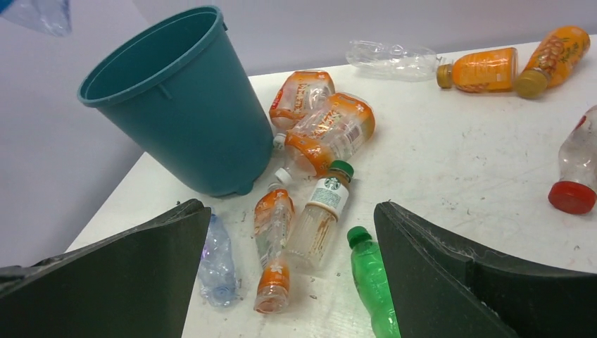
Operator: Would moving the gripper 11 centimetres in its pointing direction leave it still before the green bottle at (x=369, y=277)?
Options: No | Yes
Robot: No
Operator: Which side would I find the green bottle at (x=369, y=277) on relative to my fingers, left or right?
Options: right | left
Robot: right
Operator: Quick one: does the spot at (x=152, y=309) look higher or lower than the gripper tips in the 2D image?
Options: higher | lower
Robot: lower
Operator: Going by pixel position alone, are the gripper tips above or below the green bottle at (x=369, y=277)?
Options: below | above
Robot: above
